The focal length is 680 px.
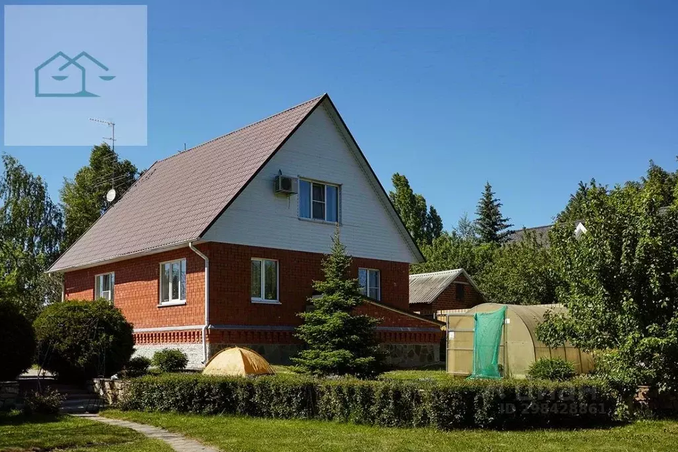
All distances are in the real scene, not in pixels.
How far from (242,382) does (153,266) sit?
1087 cm

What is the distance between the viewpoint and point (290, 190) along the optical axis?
23.8 m

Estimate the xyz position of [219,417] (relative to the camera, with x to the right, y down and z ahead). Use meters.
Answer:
(-2.57, 4.11, 14.51)

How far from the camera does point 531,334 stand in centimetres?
2002

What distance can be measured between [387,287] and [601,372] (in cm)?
1436

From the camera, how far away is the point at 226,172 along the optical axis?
24951mm

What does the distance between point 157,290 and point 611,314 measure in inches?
629

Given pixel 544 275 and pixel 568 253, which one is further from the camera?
pixel 544 275

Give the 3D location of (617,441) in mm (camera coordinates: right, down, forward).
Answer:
(4650, 3600, 11315)

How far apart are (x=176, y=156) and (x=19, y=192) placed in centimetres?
1855

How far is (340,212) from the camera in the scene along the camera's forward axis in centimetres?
2613

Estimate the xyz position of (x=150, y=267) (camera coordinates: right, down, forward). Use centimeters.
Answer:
(-688, 153, 2468)

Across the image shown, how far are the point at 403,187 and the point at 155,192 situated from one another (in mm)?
40582

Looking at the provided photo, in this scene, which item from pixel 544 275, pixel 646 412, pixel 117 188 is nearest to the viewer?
pixel 646 412

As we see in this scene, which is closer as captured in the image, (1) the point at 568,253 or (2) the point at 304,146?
(1) the point at 568,253

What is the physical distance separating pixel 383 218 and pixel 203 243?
8.39 metres

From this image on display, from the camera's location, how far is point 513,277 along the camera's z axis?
118 ft

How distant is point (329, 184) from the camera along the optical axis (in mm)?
25969

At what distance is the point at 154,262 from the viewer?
24481 millimetres

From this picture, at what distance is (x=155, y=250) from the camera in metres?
23.6

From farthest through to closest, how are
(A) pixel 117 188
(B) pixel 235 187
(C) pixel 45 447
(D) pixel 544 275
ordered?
(A) pixel 117 188 > (D) pixel 544 275 > (B) pixel 235 187 > (C) pixel 45 447

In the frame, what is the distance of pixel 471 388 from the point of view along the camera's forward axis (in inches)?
488
